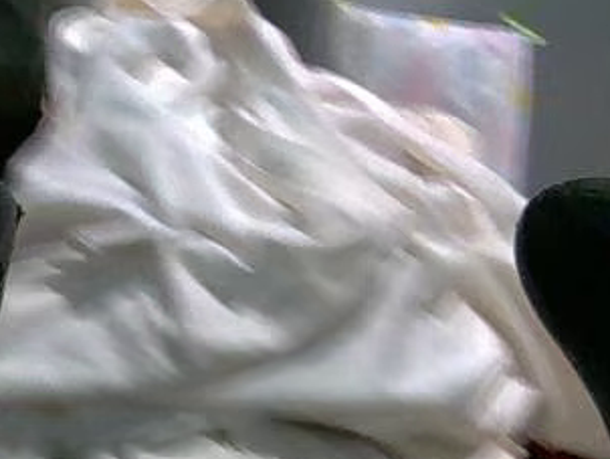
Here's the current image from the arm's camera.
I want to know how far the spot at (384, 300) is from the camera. 34.4 centimetres
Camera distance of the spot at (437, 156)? 44.2 centimetres
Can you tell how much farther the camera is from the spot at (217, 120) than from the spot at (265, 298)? 7.0 centimetres
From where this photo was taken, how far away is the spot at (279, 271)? 32.0 centimetres
